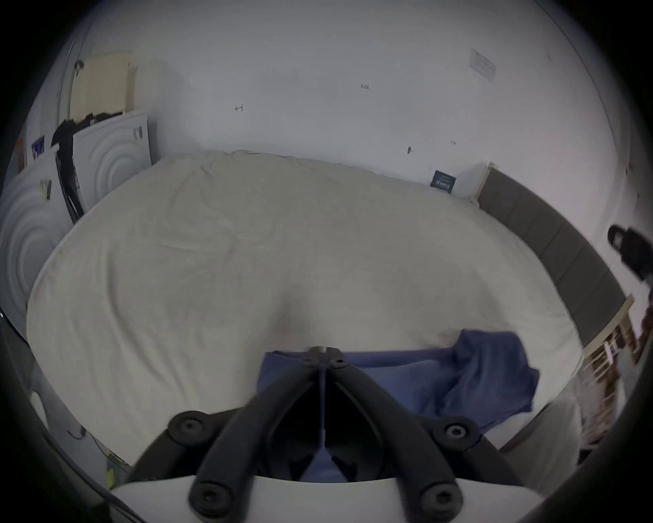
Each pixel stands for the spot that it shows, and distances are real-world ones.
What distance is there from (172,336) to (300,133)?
3.472ft

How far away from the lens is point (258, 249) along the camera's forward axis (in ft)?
1.117

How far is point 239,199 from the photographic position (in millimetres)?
464

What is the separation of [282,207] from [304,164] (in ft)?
1.573

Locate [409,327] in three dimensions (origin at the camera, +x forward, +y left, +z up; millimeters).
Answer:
(276, -130, -102)

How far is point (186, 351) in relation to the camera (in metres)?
0.185

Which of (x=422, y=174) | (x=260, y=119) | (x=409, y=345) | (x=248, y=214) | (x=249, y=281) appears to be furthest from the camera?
(x=422, y=174)

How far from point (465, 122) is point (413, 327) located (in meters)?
1.298

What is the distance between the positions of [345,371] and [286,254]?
283 millimetres

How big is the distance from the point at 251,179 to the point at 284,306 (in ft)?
1.652

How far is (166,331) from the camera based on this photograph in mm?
193

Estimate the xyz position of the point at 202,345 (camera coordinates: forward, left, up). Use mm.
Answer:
(197, 157, -105)

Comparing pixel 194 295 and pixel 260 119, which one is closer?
pixel 194 295

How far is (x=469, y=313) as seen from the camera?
31.7 cm

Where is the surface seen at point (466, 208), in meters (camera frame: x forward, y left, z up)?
(0.857, -0.761, 0.295)

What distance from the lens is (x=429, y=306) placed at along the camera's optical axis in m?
0.313

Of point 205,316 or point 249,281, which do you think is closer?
point 205,316

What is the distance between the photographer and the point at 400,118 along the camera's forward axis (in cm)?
82.2

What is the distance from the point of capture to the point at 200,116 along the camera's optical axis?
2.470 feet

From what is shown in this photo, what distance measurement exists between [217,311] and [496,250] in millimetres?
875

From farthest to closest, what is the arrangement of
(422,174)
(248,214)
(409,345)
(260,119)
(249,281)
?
(422,174) > (260,119) > (248,214) > (249,281) > (409,345)

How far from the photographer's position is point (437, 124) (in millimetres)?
820
